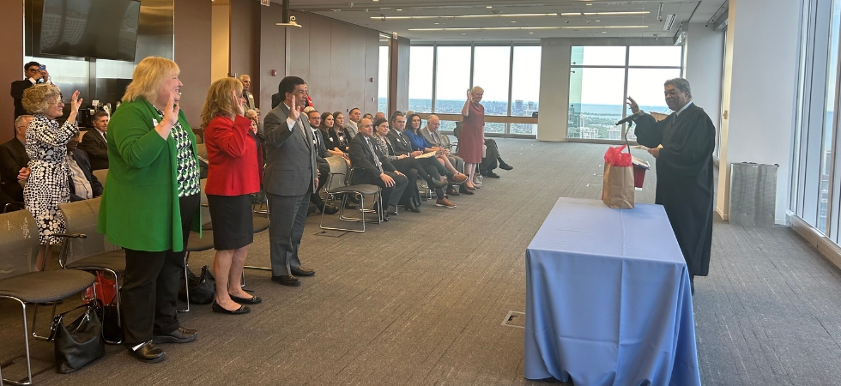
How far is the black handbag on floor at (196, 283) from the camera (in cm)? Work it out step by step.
Endpoints: (205, 265), (205, 304)
Physical span ≈ 26.3 cm
Span in the image = 304 - 265 = 39 px
Focal length ≈ 690 px
Depth = focal length · physical span / span in the image = 690 · 26.3 / 39 = 465.3 cm
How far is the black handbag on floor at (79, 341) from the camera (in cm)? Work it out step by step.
Endpoints: (80, 305), (80, 369)
Physical span ≈ 32.4 cm
Span in the image = 369 - 305 = 64 px
Depth = focal length · physical span / span in the image = 690 · 32.4 / 64 = 349.3 cm
